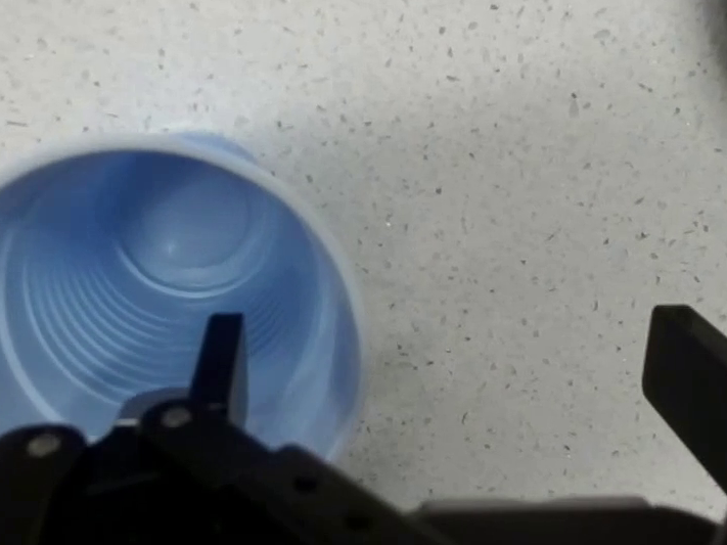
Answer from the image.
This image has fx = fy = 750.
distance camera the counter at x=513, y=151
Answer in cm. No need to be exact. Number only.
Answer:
26
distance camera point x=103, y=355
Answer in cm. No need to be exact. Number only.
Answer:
21
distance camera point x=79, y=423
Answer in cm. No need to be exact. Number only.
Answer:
18
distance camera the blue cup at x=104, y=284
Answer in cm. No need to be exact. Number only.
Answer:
24
